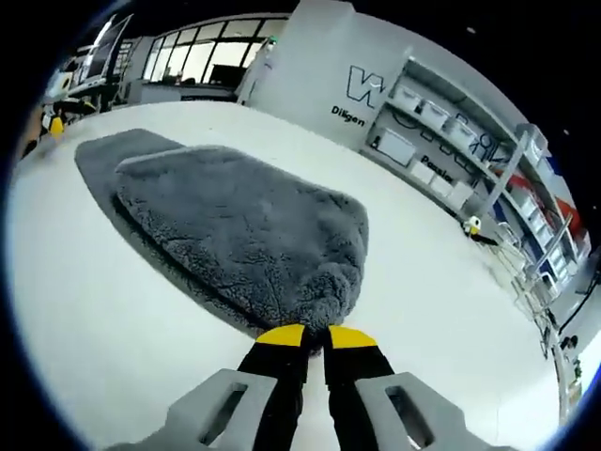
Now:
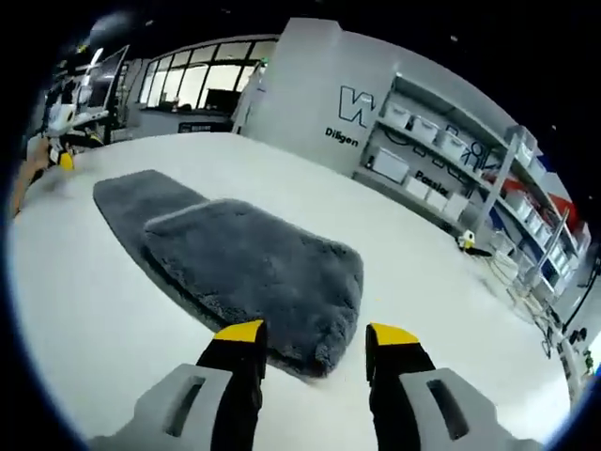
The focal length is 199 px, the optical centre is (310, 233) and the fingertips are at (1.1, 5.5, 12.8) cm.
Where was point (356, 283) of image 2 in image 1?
[360, 237]
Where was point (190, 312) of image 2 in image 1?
[152, 263]
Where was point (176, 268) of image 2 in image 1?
[141, 210]
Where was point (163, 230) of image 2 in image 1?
[134, 171]
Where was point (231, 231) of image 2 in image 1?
[215, 175]
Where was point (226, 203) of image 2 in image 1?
[215, 150]
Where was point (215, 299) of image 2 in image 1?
[181, 245]
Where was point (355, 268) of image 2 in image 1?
[359, 220]
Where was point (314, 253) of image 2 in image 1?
[310, 201]
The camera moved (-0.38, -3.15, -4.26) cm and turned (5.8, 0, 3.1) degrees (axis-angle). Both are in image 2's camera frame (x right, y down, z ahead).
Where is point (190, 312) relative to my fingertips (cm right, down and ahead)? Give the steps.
In image 1: (152, 263)
Lens distortion: too large to triangulate
Depth by eye ≈ 14.7 cm
Right of the camera ≈ -11.0 cm
Down from the camera ≈ 7.2 cm
Offset = (right, down, depth) - fingertips = (-11.0, 7.2, 14.7) - (1.1, 5.5, 12.8) = (-12.1, 1.7, 1.9) cm
Between the fingers? no
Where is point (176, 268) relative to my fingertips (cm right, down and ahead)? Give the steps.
In image 1: (141, 210)
Lens distortion: too large to triangulate
Depth by eye ≈ 15.5 cm
Right of the camera ≈ -12.8 cm
Down from the camera ≈ 3.2 cm
Offset = (right, down, depth) - fingertips = (-12.8, 3.2, 15.5) - (1.1, 5.5, 12.8) = (-13.9, -2.3, 2.7) cm
Between the fingers? no
